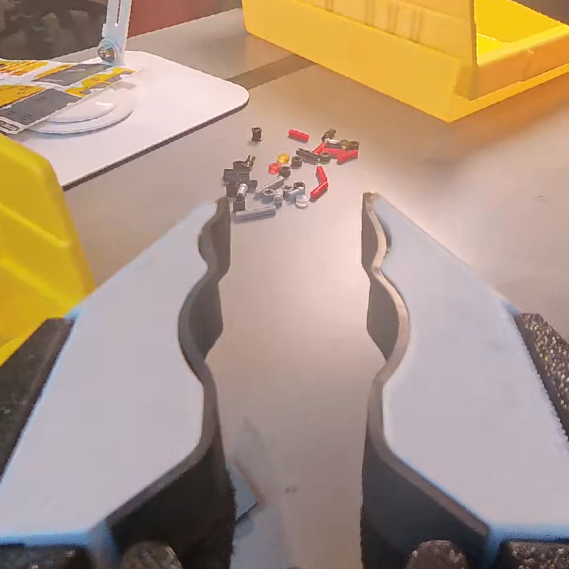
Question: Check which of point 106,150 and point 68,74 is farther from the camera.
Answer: Point 68,74, by depth.

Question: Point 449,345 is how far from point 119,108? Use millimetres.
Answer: Roughly 381 mm.

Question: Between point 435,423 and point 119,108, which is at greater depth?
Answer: Looks like point 119,108.

